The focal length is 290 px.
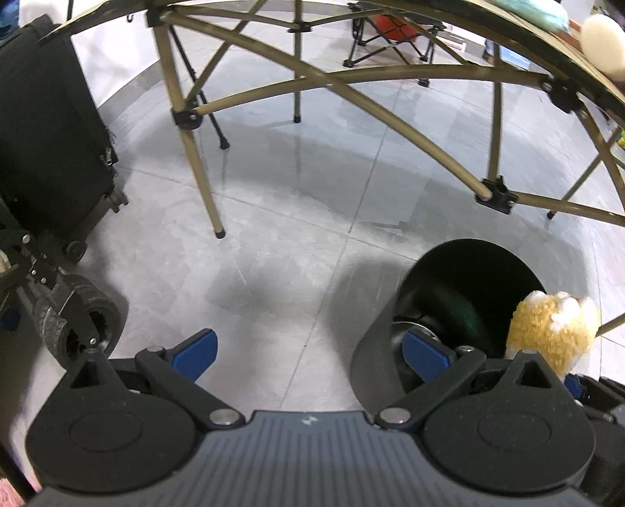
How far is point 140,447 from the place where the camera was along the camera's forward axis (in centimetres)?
4.2

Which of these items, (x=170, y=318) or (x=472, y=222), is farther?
(x=472, y=222)

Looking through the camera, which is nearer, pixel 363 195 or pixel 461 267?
pixel 461 267

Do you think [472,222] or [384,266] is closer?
[384,266]

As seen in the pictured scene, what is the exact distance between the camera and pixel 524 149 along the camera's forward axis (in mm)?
803

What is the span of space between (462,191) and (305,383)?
0.600 meters

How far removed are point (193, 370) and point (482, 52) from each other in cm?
201.0

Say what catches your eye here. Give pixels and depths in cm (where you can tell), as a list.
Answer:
- black wheeled case [47, 129]
- folding chair [390, 35]
- black bin [468, 281]: 34.8 cm

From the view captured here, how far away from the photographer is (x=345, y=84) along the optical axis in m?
0.227

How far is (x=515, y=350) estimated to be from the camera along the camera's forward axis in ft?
0.512

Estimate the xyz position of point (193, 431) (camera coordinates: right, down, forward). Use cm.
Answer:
(-2.5, 3.6, 5.0)

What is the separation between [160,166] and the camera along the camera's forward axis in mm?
688

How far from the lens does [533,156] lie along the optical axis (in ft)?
2.603

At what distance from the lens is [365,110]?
0.238 meters

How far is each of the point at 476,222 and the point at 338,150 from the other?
1.300ft

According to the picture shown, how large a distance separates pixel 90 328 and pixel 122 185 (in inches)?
17.86

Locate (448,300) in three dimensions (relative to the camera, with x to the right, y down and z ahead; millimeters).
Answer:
(208, 59, 410)

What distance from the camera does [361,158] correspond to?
2.323 ft
